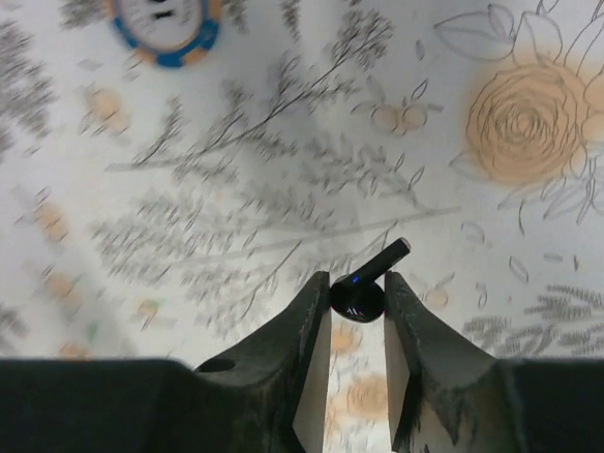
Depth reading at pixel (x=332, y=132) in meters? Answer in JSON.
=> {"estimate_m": 0.161}
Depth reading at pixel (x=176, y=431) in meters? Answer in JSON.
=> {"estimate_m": 0.037}
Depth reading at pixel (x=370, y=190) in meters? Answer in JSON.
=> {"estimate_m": 0.167}
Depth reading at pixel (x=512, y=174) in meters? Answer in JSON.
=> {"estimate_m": 0.152}
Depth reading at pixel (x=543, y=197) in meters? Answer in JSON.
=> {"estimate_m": 0.152}
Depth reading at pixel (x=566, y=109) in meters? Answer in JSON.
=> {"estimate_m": 0.139}
